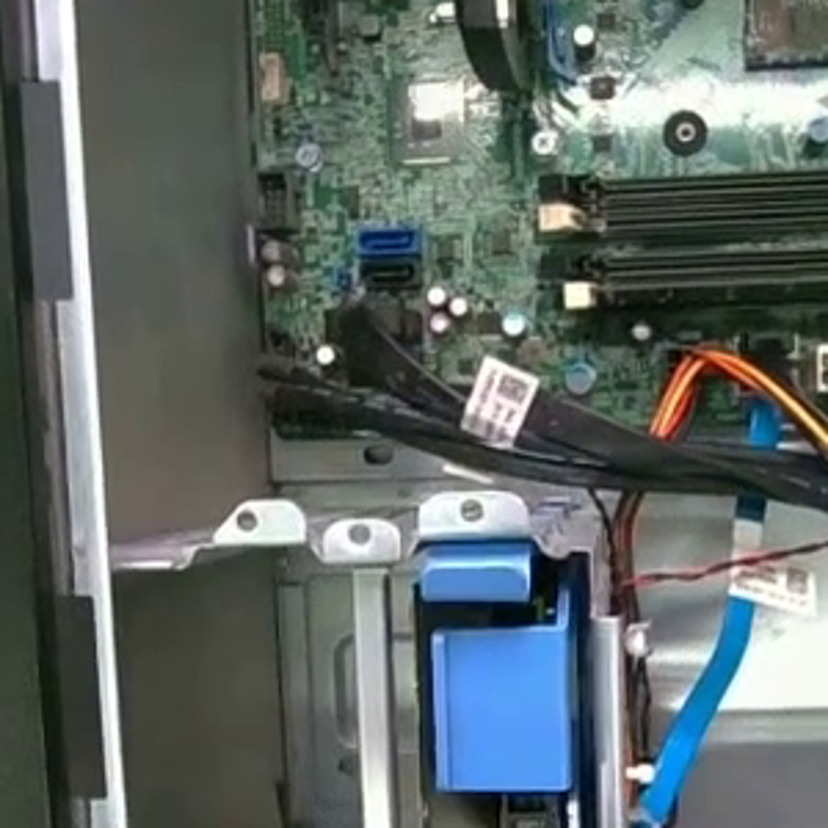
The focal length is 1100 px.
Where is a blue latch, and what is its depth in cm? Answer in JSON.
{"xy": [503, 680], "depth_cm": 17.4}
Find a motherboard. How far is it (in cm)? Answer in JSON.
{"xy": [594, 120], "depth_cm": 30.2}
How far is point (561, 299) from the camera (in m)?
0.305
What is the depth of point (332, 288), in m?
0.311
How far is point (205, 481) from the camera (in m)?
0.264
